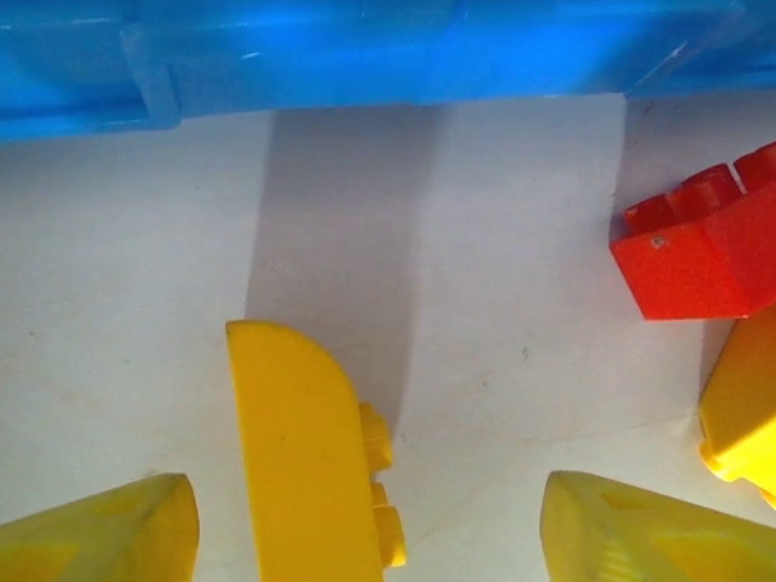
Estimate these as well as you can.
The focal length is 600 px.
(1) Panning which way, right or left, would carry the red lego near [724, 236] out of view before it ever reaches the centre?
Solution: Left
(2) If I want a cropped picture showing the yellow lego near [308, 503] without the red lego near [724, 236], should I cut from the right or left side?
Solution: Right
